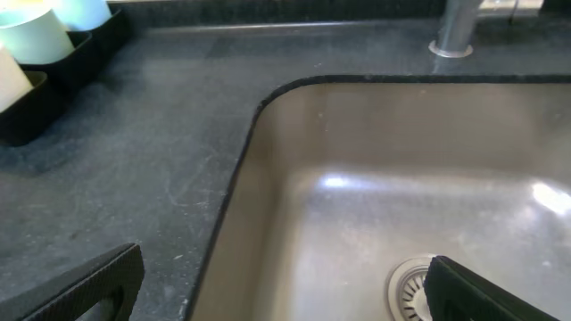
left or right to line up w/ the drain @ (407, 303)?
Right.

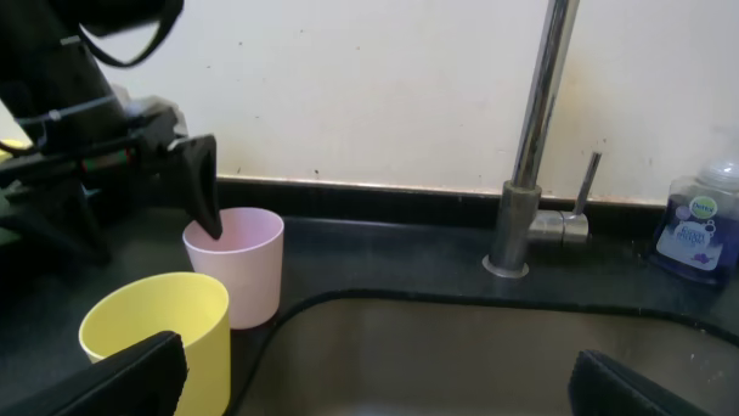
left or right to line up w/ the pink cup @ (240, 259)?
Left.

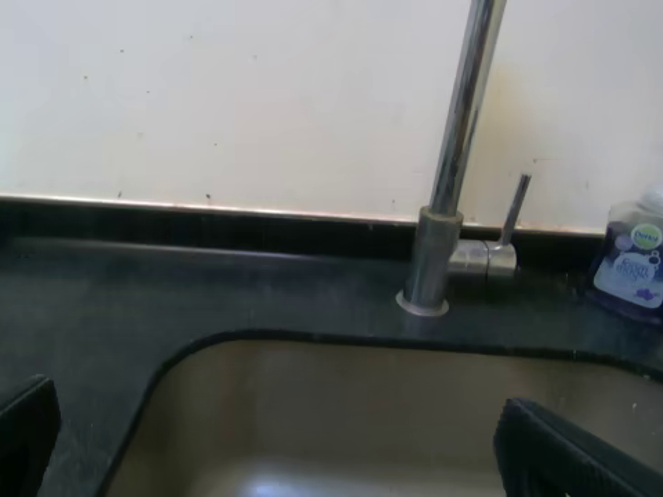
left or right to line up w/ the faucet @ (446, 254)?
Right.

